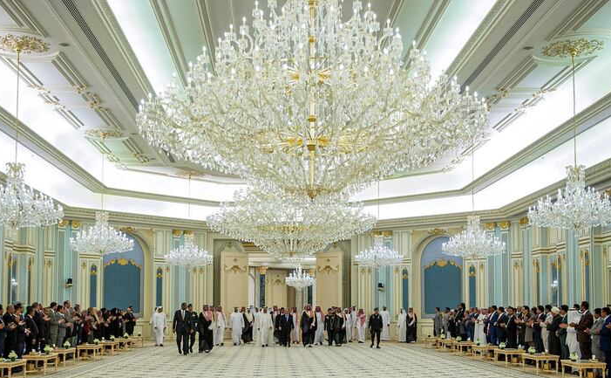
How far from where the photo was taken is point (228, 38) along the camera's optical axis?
9041 mm

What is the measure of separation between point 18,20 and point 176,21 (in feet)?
7.31

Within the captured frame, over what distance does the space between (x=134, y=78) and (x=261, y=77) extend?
4.65m

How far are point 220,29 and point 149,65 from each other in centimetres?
203

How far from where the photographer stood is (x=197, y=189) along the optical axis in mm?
27848

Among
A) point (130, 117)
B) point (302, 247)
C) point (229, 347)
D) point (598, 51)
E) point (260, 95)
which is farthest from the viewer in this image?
point (229, 347)

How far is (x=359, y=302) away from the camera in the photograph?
89.2ft

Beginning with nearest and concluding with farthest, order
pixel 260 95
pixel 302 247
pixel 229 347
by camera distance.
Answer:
pixel 260 95, pixel 302 247, pixel 229 347

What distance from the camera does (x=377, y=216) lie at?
27.4 meters

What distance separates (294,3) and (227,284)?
20.3 m

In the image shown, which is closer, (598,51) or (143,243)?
(598,51)

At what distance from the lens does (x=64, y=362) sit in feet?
51.6

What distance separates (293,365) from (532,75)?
24.4 ft

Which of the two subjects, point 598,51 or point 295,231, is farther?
point 295,231

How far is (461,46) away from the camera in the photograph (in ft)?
41.1

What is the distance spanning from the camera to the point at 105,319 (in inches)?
816

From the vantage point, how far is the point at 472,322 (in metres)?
20.7

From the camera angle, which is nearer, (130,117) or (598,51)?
(598,51)

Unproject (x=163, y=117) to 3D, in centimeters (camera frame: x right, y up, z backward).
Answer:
(-180, 91, -993)

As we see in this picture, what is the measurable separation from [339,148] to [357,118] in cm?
135

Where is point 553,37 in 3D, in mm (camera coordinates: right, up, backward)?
(3572, 2176, -11283)

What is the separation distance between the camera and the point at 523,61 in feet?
41.0

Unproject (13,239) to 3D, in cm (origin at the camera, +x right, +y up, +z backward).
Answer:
(-724, -125, -1946)
